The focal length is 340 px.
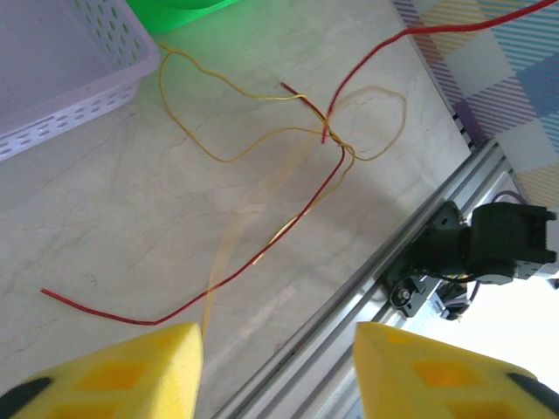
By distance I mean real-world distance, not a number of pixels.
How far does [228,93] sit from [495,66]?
48.9 centimetres

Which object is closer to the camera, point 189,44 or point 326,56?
point 189,44

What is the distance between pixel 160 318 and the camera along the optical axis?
309mm

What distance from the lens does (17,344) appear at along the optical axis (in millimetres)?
257

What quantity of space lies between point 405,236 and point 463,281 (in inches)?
3.77

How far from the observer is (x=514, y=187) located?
0.642 metres

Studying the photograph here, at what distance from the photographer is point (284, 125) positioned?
415mm

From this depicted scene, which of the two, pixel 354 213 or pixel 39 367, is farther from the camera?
pixel 354 213

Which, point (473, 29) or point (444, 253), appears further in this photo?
point (473, 29)

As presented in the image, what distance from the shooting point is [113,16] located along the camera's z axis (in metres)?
0.272

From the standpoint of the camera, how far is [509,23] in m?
0.538

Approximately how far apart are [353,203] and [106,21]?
32.6 centimetres

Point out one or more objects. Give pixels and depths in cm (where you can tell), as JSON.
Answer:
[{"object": "metal rail", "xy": [355, 292], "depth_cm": 41.9}, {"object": "yellow cable", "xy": [226, 160]}]

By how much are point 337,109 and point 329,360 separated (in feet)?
1.036

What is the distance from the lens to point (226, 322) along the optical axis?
336 mm

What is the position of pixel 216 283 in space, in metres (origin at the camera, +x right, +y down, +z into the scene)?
(-0.058, 0.072, 0.339)

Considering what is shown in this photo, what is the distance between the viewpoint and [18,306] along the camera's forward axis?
10.32 inches

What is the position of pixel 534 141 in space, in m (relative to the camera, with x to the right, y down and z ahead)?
(0.461, -0.122, 0.602)
